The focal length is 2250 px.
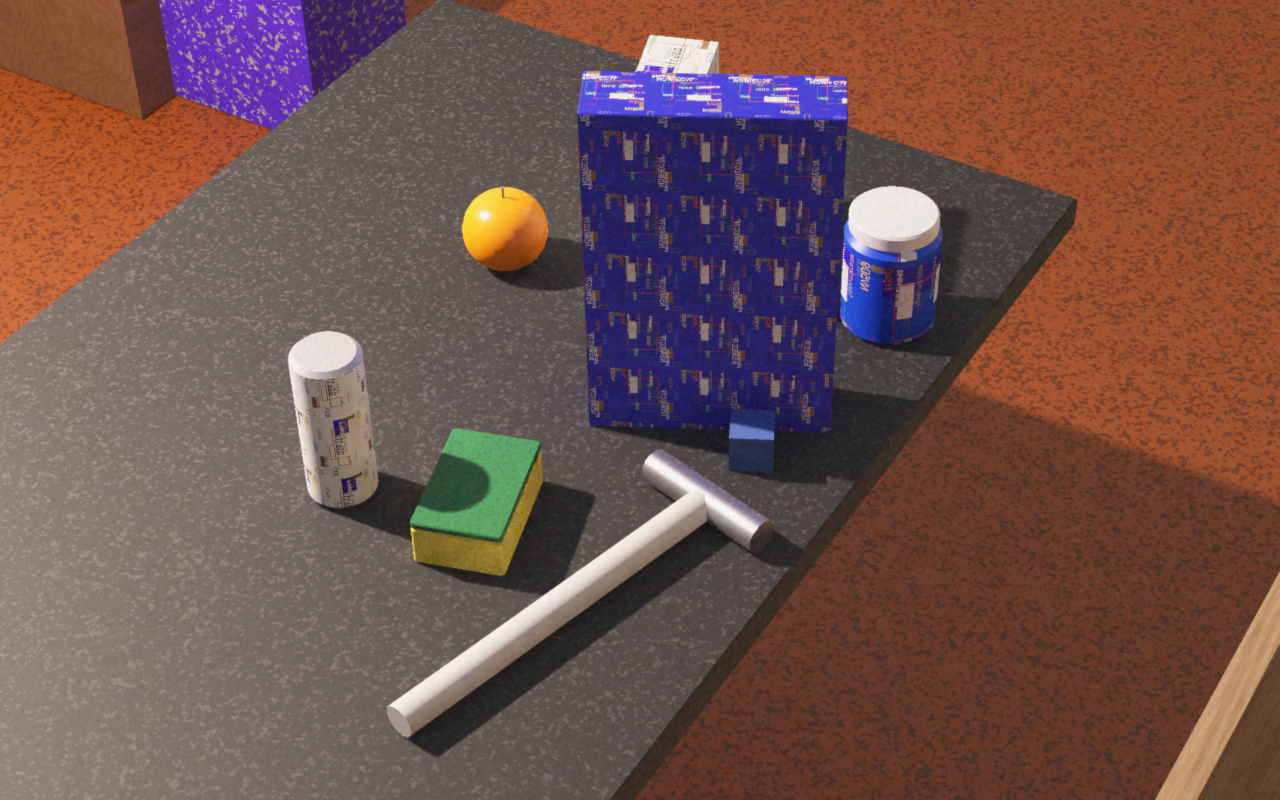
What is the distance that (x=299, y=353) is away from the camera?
1607 millimetres

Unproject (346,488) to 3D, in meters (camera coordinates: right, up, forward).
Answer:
(-0.217, -0.065, 1.662)

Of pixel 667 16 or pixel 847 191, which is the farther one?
pixel 667 16

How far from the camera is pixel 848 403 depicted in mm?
1761

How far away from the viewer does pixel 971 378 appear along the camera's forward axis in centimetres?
281.7

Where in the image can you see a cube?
[751, 440]

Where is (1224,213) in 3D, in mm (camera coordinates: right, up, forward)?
(798, 255, 3070)

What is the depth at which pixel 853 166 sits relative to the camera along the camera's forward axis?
200.3 cm

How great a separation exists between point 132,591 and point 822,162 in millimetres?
580

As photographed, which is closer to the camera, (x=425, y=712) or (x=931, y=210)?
(x=425, y=712)

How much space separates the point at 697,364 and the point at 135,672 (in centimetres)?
46.9

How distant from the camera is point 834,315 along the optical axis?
1.66m

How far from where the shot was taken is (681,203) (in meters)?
1.60

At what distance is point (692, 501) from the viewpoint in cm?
164.3

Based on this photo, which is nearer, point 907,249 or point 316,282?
point 907,249

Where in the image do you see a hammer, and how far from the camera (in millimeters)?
(588, 585), 1583 millimeters

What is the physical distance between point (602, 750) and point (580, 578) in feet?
0.46

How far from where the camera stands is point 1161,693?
242.0 centimetres

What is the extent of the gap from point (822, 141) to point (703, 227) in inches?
4.42
